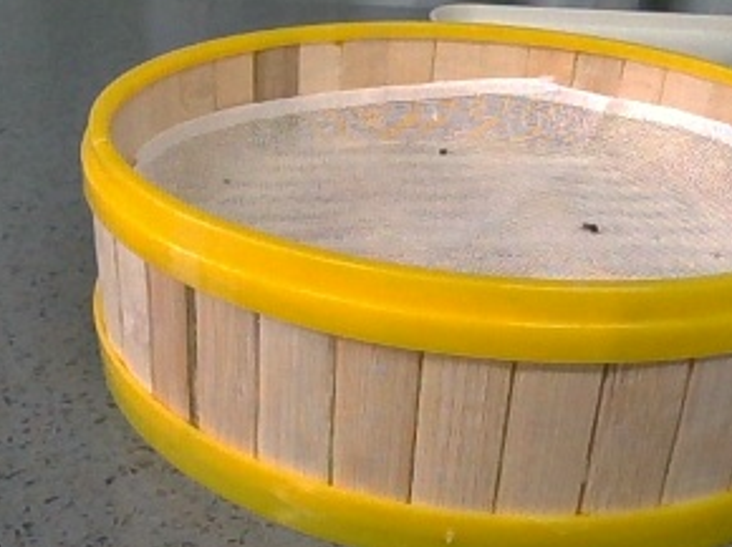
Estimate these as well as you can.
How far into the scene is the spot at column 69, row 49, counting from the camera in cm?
61
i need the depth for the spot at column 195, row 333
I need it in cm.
21
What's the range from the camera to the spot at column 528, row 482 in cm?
20
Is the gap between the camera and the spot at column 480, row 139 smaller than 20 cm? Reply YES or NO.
NO.
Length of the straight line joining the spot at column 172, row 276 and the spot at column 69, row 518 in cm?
6
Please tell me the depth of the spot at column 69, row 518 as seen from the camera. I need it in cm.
22
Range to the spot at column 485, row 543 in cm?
21
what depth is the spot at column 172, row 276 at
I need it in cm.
21
